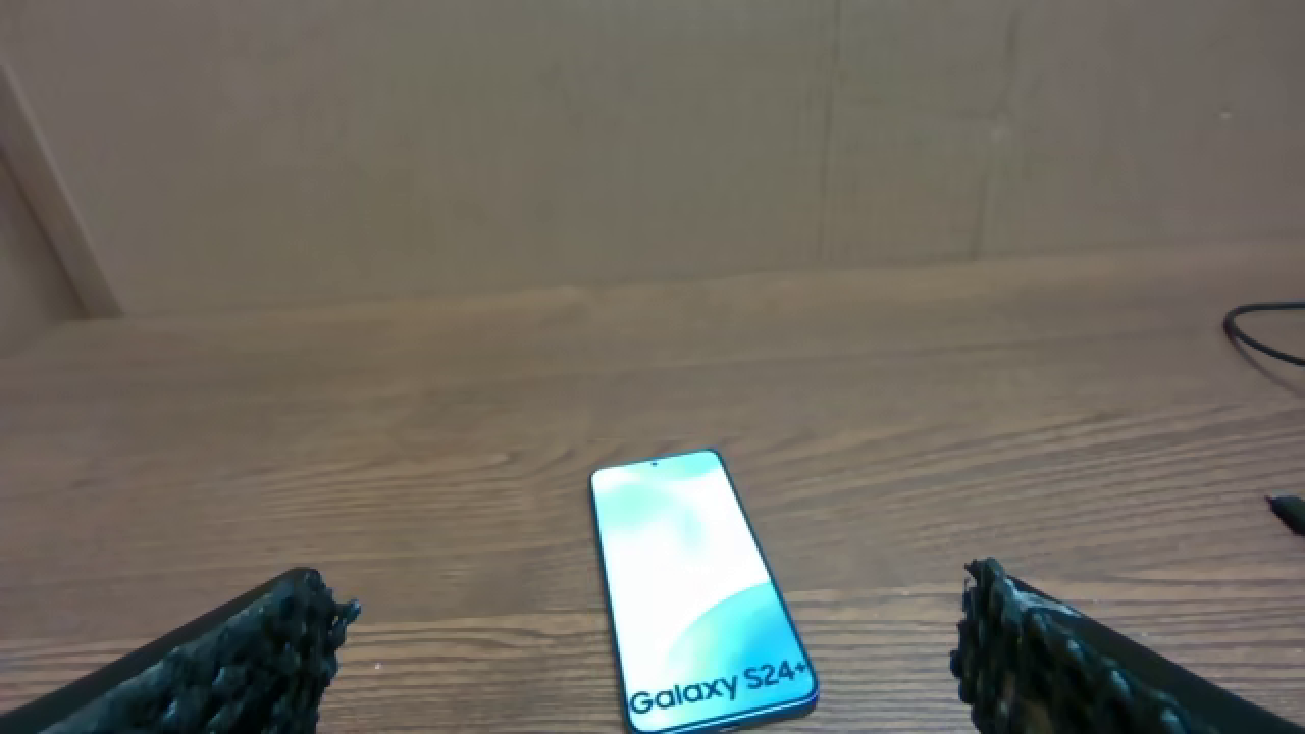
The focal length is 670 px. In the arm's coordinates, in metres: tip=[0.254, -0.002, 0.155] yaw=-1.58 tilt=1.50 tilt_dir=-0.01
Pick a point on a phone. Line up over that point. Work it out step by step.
Phone: at (718, 673)
Where the gripper would land: below the picture
Gap right in the picture ≈ 0.019 m
Gap up in the picture ≈ 0.098 m
Picture right, in the arm's axes = (cos(yaw), sin(yaw)) = (cos(-1.58), sin(-1.58)) = (-0.009, -1.000)
Picture up, in the arm's axes = (-sin(yaw), cos(yaw)) = (1.000, -0.009)
Move = gap right × picture right + gap up × picture up = 0.019 × (-0.009, -1.000) + 0.098 × (1.000, -0.009) = (0.098, -0.020) m
Goal = tip + move = (0.254, -0.002) + (0.098, -0.020) = (0.352, -0.022) m
Distance to move = √(0.098² + (-0.020)²) = 0.100 m
Lined up before moving (within 0.02 m)? 0.100 ≥ 0.02, so no
